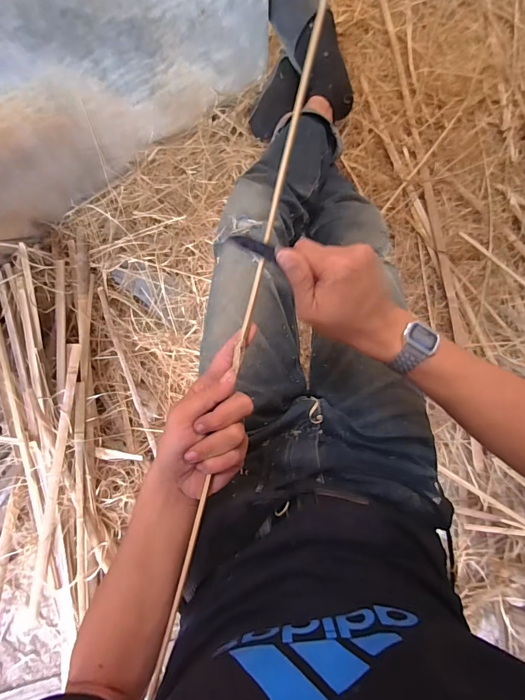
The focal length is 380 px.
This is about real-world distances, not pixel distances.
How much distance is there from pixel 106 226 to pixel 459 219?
830 mm

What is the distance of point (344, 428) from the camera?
0.524 meters

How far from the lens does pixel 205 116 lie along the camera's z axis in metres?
0.944

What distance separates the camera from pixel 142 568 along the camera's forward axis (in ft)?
1.227

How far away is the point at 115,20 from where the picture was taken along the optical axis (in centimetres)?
65.3

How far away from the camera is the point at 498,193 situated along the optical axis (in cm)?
88.5

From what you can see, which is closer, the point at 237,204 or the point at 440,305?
the point at 237,204

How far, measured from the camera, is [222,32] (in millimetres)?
784

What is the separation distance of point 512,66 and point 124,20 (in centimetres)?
86.2

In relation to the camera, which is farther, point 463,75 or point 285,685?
point 463,75

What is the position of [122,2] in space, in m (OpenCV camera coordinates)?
(-0.238, -0.591, 0.632)

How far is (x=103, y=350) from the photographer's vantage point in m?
0.909

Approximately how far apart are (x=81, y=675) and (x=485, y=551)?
78.5 cm

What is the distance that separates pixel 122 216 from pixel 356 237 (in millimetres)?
583

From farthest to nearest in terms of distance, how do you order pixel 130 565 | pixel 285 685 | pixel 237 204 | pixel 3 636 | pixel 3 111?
pixel 3 636, pixel 3 111, pixel 237 204, pixel 130 565, pixel 285 685

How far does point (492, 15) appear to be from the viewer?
3.125 feet

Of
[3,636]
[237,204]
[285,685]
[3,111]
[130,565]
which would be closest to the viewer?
[285,685]

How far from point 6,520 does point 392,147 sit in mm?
1186

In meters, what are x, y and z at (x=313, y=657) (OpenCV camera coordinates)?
(0.038, 0.231, 0.295)

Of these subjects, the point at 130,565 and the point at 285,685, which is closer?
the point at 285,685

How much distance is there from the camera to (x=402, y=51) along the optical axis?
95.0cm

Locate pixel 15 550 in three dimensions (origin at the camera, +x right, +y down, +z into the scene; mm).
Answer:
(-520, 421, 787)

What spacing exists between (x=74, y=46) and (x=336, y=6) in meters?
0.776
